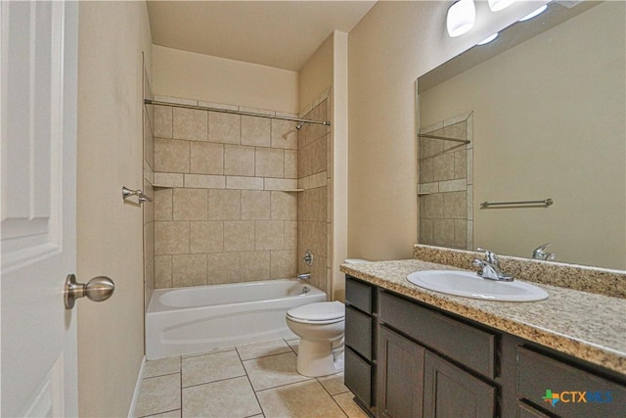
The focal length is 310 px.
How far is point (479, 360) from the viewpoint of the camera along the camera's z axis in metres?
0.98

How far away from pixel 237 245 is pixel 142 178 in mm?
1341

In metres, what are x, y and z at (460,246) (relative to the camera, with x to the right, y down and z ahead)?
(0.81, 0.21, 1.70)

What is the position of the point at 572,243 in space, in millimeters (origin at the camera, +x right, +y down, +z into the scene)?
(1028, 135, 1218)

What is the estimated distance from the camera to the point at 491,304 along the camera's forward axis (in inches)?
39.0

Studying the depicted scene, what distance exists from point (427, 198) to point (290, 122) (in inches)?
82.0

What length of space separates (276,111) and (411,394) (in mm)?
2983

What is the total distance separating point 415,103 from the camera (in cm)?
198

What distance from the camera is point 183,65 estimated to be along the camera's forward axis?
121 inches

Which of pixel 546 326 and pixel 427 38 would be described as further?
pixel 427 38

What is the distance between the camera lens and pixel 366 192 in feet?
8.09

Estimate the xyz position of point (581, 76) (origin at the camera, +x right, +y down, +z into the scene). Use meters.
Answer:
(1.05, -0.52, 1.20)

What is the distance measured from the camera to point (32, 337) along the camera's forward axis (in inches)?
16.0

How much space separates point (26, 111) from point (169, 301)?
2.73 metres

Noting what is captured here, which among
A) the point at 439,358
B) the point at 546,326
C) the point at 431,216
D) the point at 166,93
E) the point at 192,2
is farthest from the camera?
the point at 166,93

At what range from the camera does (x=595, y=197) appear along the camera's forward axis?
1.15m

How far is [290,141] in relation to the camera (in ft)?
11.4

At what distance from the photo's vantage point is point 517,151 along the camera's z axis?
1.43 meters

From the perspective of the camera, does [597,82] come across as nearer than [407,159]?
Yes

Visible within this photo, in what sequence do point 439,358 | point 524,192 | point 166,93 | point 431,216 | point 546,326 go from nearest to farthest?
point 546,326 → point 439,358 → point 524,192 → point 431,216 → point 166,93

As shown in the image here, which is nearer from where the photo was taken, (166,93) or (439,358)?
(439,358)

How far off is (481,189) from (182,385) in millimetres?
2115

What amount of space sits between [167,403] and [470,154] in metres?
2.18
